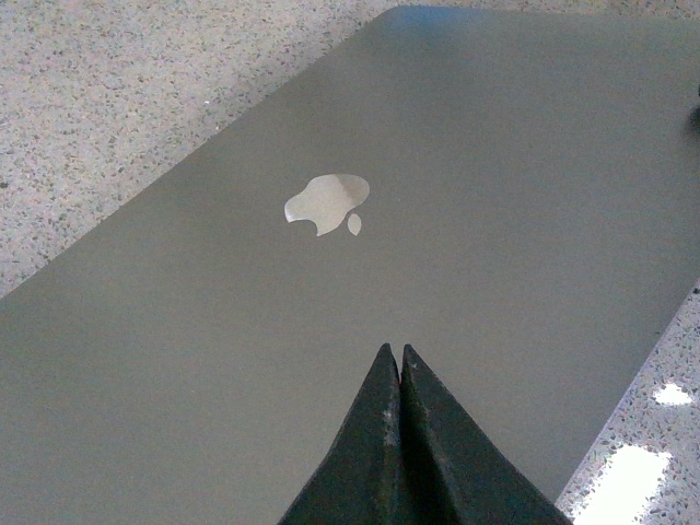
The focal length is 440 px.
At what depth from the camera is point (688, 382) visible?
19.8 centimetres

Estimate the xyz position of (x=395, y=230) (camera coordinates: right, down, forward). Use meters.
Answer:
(0.022, -0.018, 0.207)

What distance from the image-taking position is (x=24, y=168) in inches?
9.19

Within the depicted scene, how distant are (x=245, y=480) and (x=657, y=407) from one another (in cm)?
18.0

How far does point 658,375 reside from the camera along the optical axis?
0.197 meters

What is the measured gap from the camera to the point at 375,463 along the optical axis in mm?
64

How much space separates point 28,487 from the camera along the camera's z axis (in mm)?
165

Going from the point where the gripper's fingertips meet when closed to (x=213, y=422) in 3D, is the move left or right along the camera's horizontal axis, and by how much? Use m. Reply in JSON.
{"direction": "left", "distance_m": 0.062}

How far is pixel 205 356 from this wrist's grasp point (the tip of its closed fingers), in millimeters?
108

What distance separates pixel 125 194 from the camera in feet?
0.756

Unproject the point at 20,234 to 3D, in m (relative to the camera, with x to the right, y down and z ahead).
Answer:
(-0.166, -0.017, 0.218)

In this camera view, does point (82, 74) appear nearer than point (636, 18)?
Yes

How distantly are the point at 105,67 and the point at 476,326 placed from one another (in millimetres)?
263

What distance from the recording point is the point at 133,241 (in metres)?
0.213

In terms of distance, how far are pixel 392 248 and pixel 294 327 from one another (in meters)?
0.057

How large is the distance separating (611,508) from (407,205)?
0.157 meters

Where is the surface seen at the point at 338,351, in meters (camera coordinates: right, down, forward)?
(-0.005, 0.034, 0.181)

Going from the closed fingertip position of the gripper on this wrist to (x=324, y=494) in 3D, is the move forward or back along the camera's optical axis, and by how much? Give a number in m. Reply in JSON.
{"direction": "back", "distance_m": 0.043}

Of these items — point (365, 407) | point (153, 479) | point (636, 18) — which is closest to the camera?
point (365, 407)

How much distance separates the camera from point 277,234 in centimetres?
21.1

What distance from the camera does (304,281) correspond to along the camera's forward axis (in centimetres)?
19.7

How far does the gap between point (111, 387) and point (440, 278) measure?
0.146 metres

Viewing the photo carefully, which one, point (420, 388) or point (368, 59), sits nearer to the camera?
point (420, 388)

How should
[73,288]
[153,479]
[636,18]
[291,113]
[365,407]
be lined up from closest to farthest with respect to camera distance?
1. [365,407]
2. [153,479]
3. [73,288]
4. [291,113]
5. [636,18]

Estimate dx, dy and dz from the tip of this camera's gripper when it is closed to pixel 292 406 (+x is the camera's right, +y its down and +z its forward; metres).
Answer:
(-0.031, 0.033, 0.071)

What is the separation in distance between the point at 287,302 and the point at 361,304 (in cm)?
3.3

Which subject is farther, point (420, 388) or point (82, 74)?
point (82, 74)
